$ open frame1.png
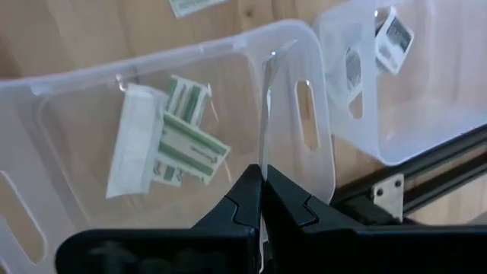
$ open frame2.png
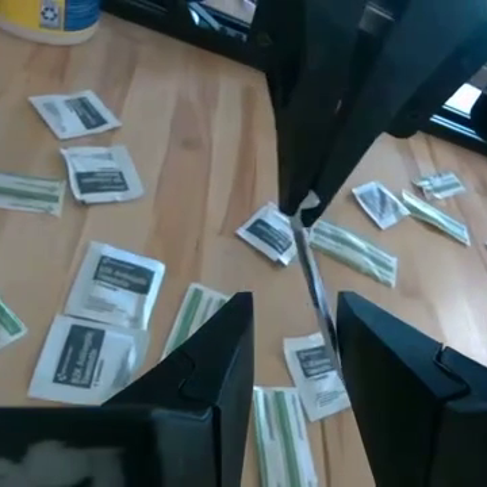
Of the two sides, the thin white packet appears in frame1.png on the left.
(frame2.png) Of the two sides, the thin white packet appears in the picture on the left.
